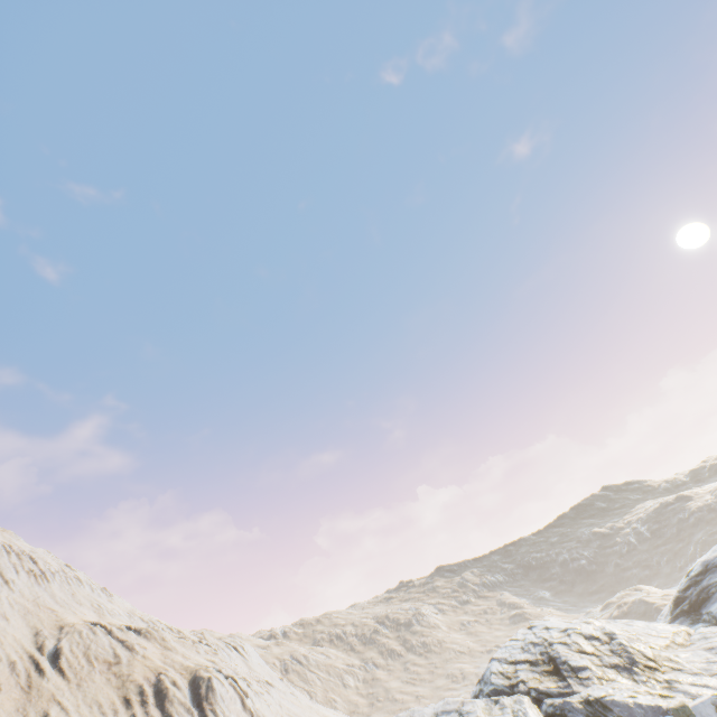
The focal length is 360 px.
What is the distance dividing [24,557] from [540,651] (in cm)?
7011

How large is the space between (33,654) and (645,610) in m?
95.0

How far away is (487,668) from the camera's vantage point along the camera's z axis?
24.0m

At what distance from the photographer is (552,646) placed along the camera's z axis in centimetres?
2336

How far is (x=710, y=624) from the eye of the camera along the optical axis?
2531 centimetres

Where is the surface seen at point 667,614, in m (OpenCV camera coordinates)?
(29.81, 24.72, 34.62)

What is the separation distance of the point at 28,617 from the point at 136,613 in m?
20.2

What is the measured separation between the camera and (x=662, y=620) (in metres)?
34.8

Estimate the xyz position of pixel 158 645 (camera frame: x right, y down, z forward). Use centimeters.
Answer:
(-2313, 3324, 4147)

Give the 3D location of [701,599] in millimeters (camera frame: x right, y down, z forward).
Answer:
(27986, 19677, 29219)

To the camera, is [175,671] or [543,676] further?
[175,671]

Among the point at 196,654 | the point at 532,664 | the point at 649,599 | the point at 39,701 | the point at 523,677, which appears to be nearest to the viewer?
the point at 523,677

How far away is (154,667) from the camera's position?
36.7 metres

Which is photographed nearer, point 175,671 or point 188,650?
point 175,671

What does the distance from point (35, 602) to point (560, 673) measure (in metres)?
59.4

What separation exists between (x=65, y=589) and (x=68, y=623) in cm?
1441

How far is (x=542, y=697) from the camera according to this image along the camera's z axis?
19.5m

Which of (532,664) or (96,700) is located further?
(96,700)

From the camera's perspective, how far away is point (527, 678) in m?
21.0

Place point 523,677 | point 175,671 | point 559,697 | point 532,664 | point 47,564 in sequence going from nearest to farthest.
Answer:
point 559,697 → point 523,677 → point 532,664 → point 175,671 → point 47,564

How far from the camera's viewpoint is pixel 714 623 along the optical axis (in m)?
25.3

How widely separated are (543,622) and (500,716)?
14.1 meters

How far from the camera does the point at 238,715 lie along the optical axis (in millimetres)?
32250
